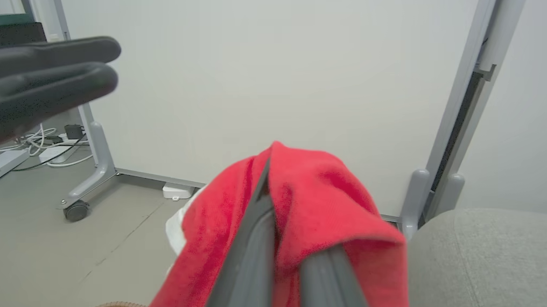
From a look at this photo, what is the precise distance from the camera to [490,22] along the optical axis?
455 mm

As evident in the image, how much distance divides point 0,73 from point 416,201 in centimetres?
75.1

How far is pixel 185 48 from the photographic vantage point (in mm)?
638

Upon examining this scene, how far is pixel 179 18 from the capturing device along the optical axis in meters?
0.61

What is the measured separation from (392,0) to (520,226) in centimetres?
42.6

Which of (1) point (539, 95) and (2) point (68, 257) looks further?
(2) point (68, 257)

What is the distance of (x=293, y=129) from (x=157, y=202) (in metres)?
0.52

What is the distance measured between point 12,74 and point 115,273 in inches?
27.14

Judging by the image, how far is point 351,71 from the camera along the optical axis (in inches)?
21.92

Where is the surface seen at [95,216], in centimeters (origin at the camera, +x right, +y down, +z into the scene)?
(-53.8, 19.1, 82.1)

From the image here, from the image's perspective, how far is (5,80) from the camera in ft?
0.34

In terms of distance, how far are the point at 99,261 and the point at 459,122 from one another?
921 millimetres

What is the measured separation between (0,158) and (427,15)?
153.0cm

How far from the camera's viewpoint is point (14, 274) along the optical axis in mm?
644

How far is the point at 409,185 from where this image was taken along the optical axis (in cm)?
64.7

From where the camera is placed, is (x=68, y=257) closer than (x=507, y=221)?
No

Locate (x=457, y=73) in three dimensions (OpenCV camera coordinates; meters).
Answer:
(0.370, -0.162, 0.501)

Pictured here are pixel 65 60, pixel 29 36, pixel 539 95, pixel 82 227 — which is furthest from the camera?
pixel 29 36

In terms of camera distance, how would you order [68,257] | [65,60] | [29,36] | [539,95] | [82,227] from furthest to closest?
[29,36] > [82,227] > [68,257] > [539,95] > [65,60]

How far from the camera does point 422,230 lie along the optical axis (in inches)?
15.86

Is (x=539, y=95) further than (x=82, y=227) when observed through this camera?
No

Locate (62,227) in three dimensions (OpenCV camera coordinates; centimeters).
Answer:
(-60.8, 21.3, 78.1)

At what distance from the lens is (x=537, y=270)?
0.814 ft
